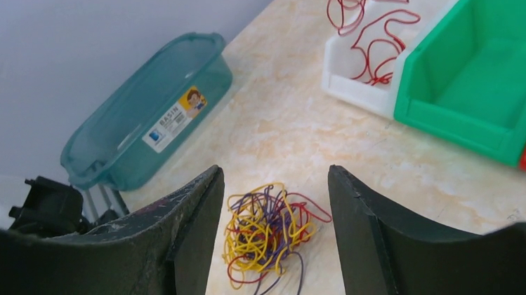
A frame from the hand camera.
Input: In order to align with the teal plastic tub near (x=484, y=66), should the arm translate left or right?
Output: I'd say right.
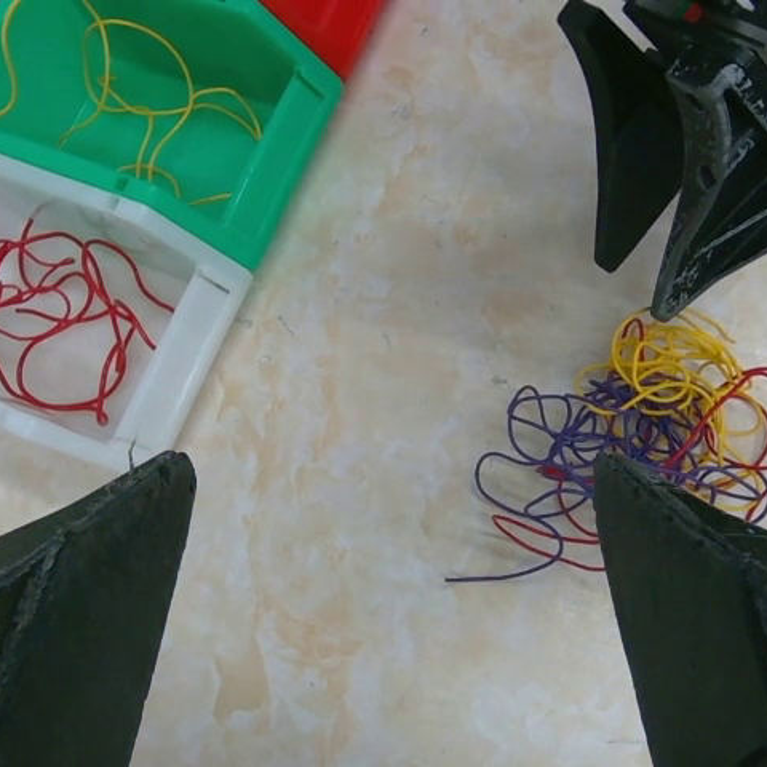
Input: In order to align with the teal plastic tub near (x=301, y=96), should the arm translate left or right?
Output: I'd say left.
